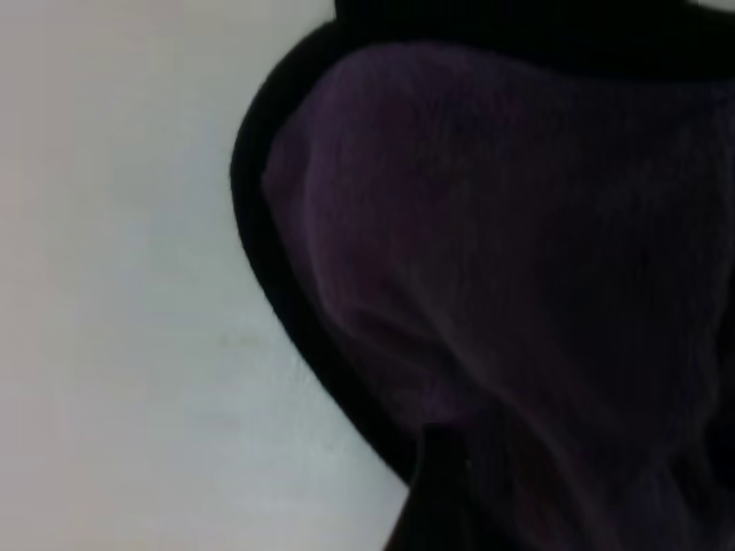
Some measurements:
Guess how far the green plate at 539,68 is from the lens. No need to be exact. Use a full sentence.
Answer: I can't answer that: there isn't a green plate in the photo.
Locate the purple rag with one point.
Answer: 517,288
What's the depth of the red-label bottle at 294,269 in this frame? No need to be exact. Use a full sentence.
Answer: I can't find the red-label bottle in this picture.
Give me the depth of pixel 17,24. No need to be exact. Use a full sentence.
Answer: The range from the camera to pixel 17,24 is 154 mm.
